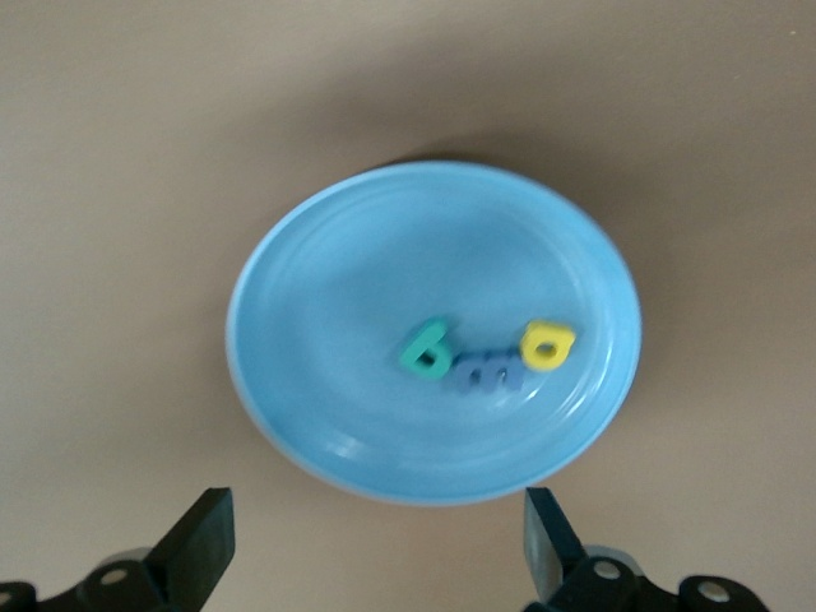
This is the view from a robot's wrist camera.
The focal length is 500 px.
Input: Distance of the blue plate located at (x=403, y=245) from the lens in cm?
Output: Approx. 23.1cm
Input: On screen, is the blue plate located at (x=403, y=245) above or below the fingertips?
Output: Above
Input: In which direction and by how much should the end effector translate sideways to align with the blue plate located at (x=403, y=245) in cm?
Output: 0.6cm right
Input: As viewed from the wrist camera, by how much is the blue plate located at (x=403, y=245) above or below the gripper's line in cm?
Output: 8.7cm up
